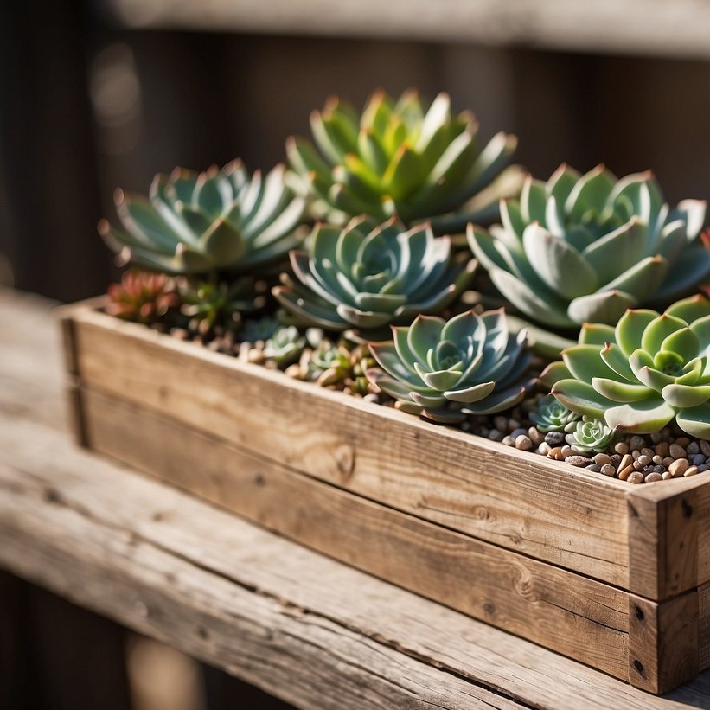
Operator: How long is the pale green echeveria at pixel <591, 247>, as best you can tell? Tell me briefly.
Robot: I'd guess 0.107 m.
